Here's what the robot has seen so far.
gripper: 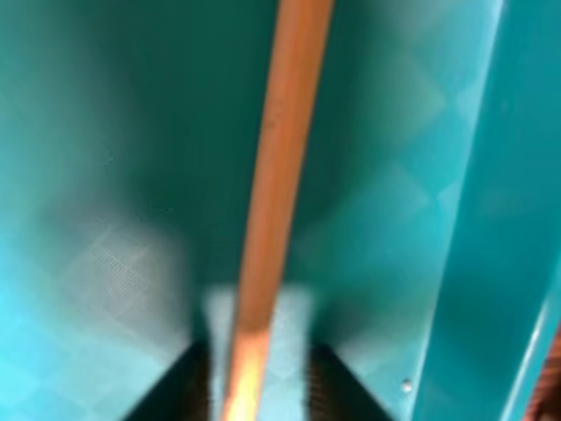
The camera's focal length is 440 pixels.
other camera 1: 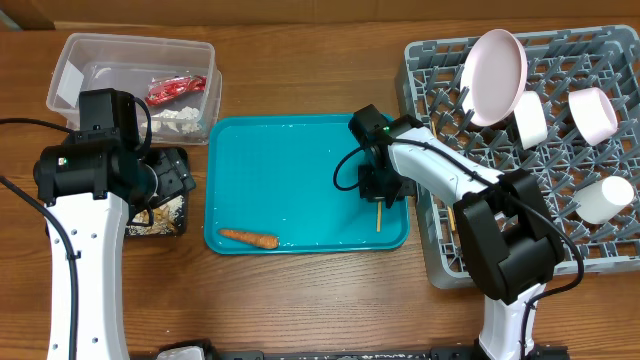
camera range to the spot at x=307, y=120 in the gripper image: 6.8 cm.
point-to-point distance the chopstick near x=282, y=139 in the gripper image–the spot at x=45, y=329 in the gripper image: 6.0 cm.
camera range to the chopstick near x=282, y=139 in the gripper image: 6.8 cm.
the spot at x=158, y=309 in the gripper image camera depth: 8.4 cm.
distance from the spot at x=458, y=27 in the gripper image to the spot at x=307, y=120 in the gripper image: 2.6 cm.
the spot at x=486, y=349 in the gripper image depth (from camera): 8.1 cm.
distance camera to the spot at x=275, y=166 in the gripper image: 7.0 cm.
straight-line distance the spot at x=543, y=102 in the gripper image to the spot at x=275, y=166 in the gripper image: 4.0 cm.
